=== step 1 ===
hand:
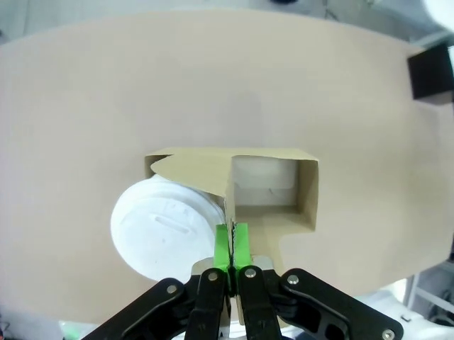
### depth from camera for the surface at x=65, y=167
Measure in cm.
39.4 cm

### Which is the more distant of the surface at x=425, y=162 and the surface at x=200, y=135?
the surface at x=425, y=162

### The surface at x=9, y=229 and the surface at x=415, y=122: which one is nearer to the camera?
the surface at x=9, y=229

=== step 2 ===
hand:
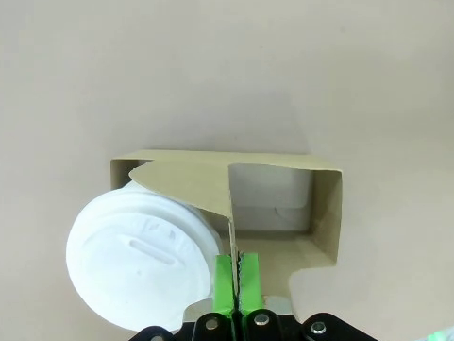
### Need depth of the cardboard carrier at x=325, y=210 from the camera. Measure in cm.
33.3 cm

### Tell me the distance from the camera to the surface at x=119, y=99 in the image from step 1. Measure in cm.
40.8 cm

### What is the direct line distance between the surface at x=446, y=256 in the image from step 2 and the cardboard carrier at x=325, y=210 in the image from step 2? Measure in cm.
19.8 cm

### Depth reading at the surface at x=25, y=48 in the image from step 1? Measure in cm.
37.2 cm

